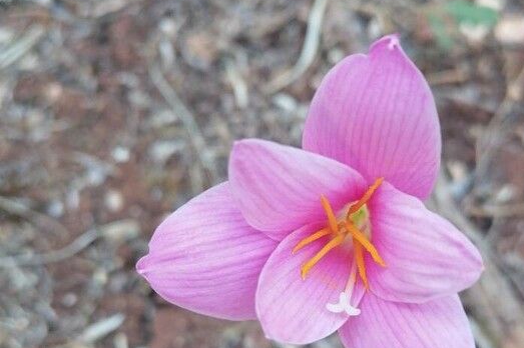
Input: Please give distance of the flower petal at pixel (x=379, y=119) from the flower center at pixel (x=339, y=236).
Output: 2.1 centimetres
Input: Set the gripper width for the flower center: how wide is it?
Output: 1.3 centimetres
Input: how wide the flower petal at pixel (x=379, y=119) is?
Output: 2.0 centimetres
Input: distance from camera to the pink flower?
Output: 20.3 centimetres
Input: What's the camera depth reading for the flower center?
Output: 20.3 centimetres
